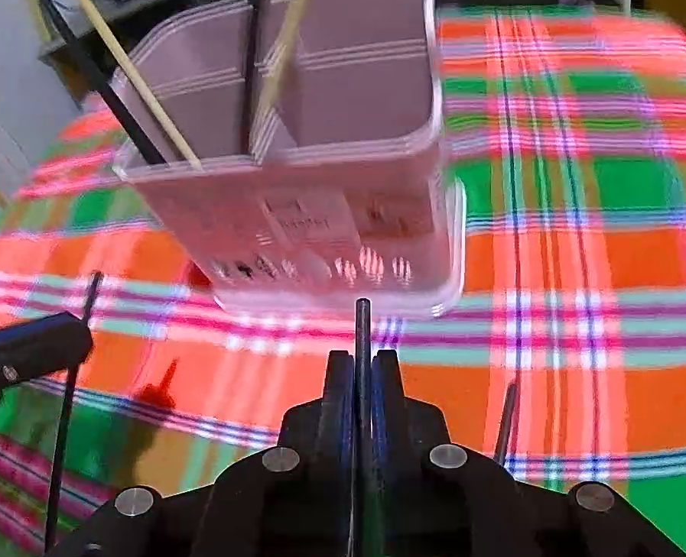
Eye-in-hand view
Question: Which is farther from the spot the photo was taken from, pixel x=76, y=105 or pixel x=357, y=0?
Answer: Pixel x=76, y=105

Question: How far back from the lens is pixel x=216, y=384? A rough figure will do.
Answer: 242 millimetres

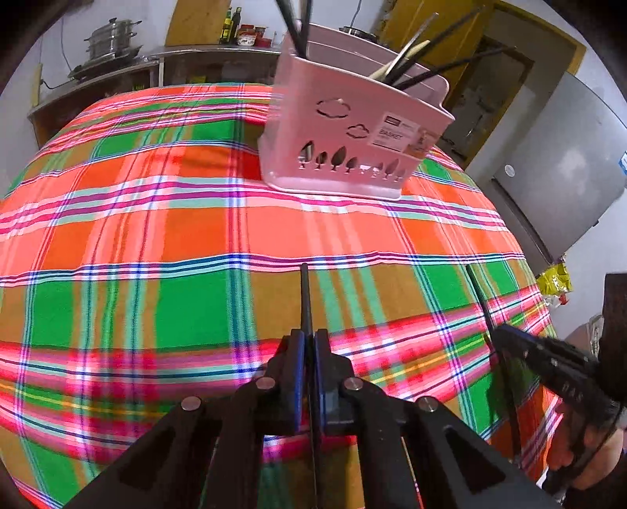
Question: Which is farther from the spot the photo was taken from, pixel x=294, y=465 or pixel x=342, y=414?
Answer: Pixel x=294, y=465

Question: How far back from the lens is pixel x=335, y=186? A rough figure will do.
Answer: 202 millimetres

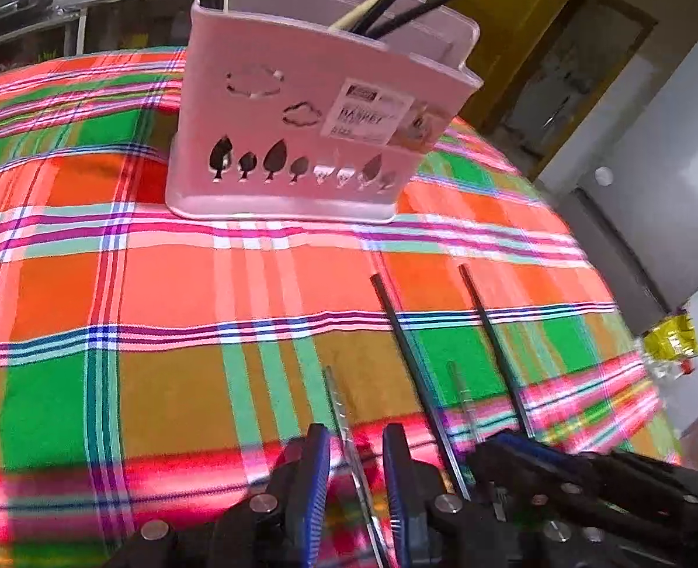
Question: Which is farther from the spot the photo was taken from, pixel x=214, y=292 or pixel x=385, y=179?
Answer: Pixel x=385, y=179

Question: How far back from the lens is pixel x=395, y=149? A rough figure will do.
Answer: 190 millimetres

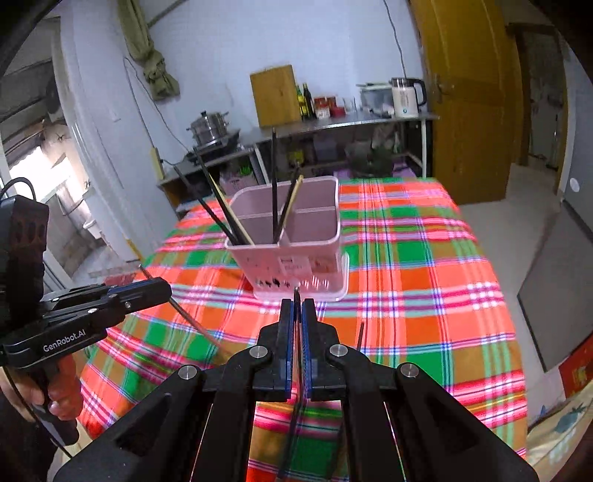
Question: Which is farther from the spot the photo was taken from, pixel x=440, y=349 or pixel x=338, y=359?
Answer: Pixel x=440, y=349

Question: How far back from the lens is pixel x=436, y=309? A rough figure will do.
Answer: 248 millimetres

